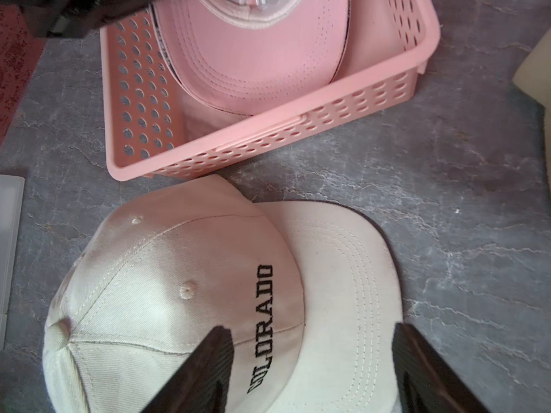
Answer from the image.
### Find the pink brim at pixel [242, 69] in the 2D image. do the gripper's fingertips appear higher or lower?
Lower.

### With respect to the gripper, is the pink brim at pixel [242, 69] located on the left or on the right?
Left.

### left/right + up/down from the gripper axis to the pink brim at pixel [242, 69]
6.8 cm left, 6.5 cm up.

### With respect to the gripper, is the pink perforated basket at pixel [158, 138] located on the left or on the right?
Left.

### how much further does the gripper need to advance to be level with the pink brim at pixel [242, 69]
~22.3 cm.

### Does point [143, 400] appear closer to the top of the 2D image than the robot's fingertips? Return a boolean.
False.

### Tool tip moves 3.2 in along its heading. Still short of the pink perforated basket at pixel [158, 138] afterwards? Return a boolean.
True

